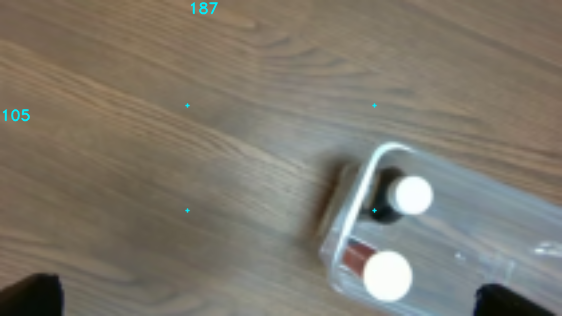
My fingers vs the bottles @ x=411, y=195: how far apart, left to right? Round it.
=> Estimate: 11 cm right.
